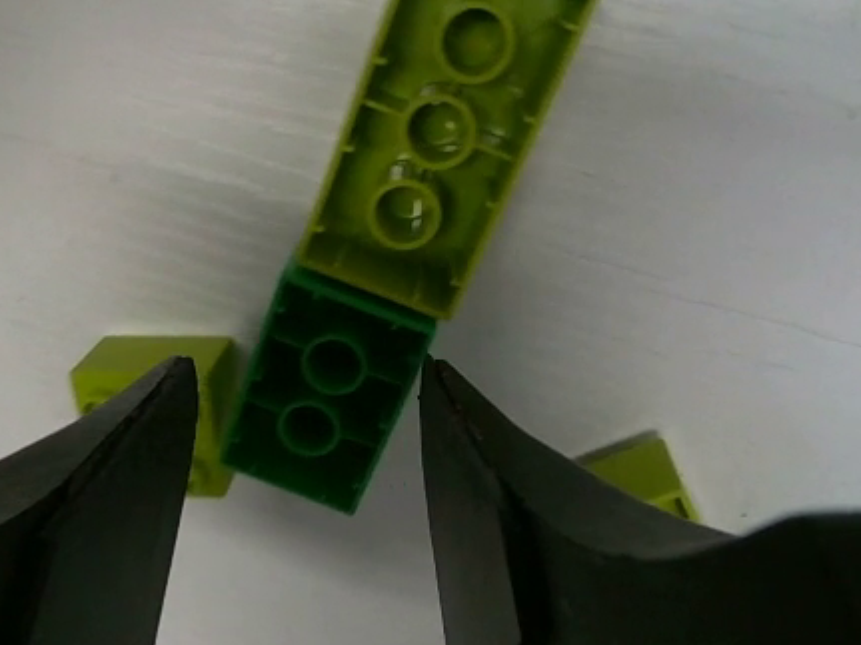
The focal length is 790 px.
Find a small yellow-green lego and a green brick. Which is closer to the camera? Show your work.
Small yellow-green lego: pixel (120, 360), depth ≈ 17.4 cm
Green brick: pixel (484, 24), depth ≈ 13.0 cm
Depths: 13.0 < 17.4
Closer to the camera: green brick
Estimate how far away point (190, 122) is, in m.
0.163
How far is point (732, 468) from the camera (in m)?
0.175
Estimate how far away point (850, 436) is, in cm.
16.8
